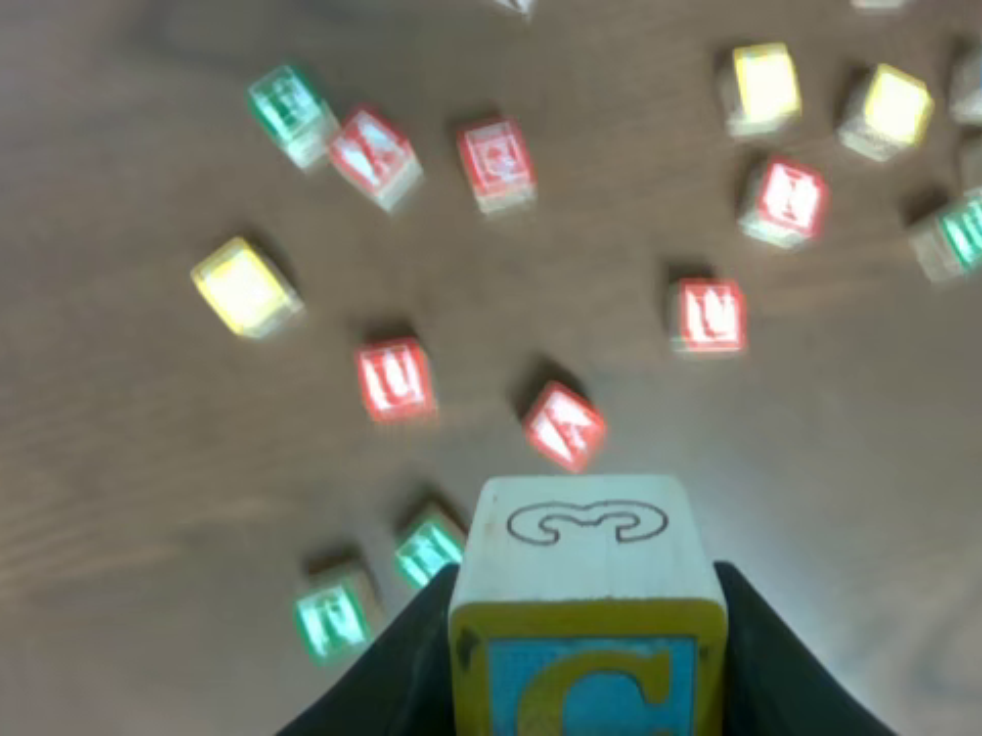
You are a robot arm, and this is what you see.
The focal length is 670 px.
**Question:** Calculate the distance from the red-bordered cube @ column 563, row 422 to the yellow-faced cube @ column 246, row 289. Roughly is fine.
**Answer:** 16 centimetres

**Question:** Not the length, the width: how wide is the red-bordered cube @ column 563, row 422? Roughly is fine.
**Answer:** 4 centimetres

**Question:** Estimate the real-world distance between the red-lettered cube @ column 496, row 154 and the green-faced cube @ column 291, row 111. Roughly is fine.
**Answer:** 10 centimetres

